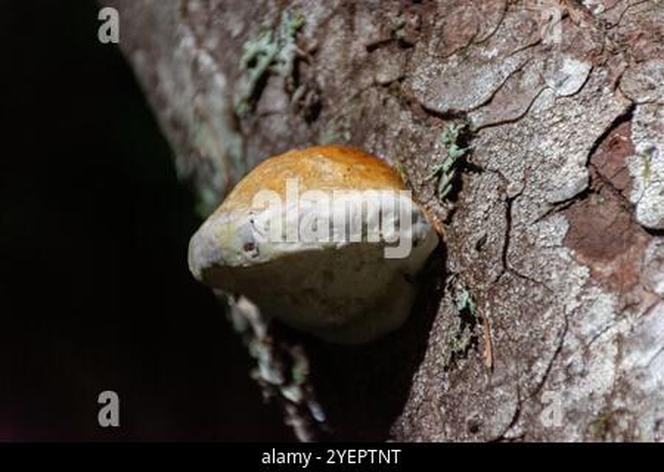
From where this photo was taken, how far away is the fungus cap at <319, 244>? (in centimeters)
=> 41.8 centimeters.
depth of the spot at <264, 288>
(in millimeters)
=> 451 millimeters.
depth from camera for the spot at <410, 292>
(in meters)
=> 0.454 meters.
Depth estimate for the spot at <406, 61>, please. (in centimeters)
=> 48.1 centimeters.
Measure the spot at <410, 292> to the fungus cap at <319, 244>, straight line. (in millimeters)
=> 50 millimeters.
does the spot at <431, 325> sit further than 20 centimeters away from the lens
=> Yes.
